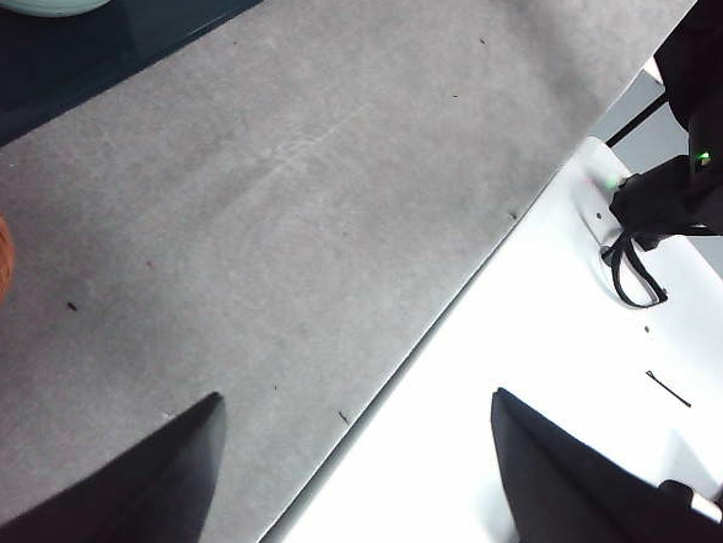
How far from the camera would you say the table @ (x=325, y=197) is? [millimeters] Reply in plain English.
The picture puts the table @ (x=325, y=197) at a depth of 366 mm.
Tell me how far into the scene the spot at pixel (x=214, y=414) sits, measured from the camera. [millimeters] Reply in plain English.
The depth at the spot at pixel (x=214, y=414) is 113 mm.
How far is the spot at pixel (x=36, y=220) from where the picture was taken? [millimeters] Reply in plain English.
The spot at pixel (x=36, y=220) lies at roughly 281 mm from the camera.
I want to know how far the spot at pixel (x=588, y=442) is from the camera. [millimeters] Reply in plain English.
Seen from the camera, the spot at pixel (x=588, y=442) lies at a depth of 414 mm.
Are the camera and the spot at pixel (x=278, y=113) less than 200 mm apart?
no
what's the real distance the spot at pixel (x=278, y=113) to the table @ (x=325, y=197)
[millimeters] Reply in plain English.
The segment joining the spot at pixel (x=278, y=113) and the table @ (x=325, y=197) has a length of 63 mm.
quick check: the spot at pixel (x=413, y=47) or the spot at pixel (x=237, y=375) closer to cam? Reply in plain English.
Comparing the spot at pixel (x=413, y=47) and the spot at pixel (x=237, y=375), the smaller distance from the camera belongs to the spot at pixel (x=237, y=375).
